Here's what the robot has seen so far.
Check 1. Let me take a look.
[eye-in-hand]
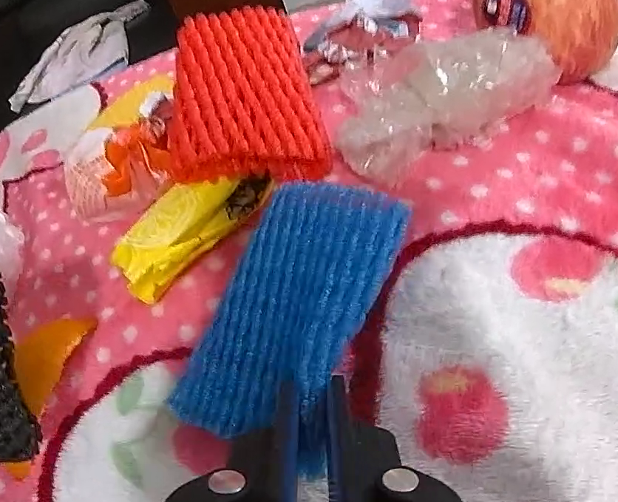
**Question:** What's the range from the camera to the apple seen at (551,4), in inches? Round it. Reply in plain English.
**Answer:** 6 inches, roughly.

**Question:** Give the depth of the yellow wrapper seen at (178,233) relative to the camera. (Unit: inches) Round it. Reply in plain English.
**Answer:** Looks like 7 inches.

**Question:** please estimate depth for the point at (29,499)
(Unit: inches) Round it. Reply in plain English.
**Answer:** The depth is 5 inches.

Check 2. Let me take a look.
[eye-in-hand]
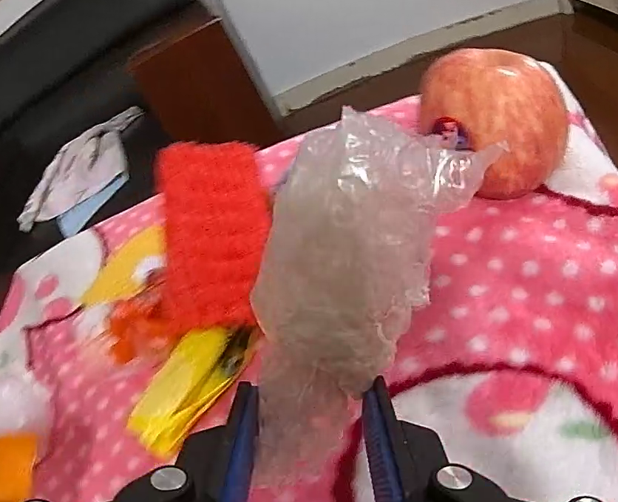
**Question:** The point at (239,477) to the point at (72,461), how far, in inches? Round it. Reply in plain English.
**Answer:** ~8 inches

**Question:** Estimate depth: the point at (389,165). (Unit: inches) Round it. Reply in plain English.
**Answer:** Around 4 inches.

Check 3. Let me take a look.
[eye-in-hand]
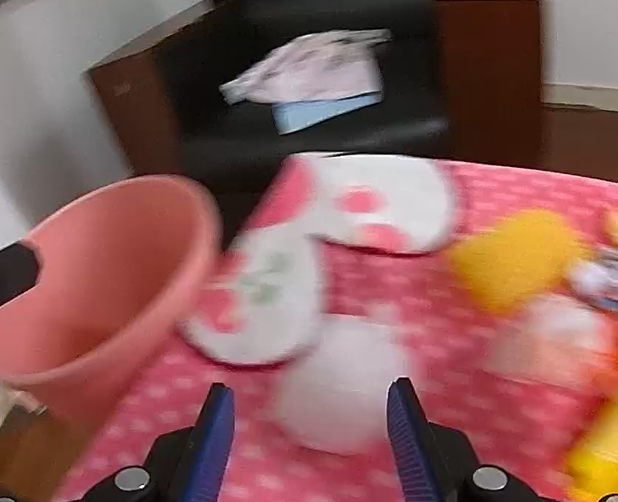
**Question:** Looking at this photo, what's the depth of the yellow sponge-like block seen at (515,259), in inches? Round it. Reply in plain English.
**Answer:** Looks like 10 inches.

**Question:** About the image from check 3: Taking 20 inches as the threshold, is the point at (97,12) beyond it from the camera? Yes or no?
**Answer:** yes

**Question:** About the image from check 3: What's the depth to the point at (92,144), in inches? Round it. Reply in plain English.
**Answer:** The camera is 52 inches from the point at (92,144).

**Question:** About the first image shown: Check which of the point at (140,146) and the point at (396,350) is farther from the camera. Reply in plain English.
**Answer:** It would be the point at (140,146).

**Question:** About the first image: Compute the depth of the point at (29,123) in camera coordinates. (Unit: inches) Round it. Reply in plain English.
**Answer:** I'd estimate 14 inches.

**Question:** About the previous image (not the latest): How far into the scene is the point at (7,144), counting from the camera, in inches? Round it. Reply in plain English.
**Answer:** 42 inches.

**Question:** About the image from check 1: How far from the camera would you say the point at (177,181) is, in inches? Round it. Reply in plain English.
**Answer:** That's 7 inches.

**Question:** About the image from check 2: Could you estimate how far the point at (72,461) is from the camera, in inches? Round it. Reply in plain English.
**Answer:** The depth is 9 inches.

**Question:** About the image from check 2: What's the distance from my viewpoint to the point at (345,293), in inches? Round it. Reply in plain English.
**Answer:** 4 inches.

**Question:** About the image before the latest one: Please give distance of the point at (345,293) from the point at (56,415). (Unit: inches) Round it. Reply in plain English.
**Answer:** About 10 inches.

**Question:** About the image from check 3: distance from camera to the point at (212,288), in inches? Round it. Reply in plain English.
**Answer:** 12 inches or so.

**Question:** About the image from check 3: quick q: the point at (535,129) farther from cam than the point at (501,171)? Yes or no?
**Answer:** yes

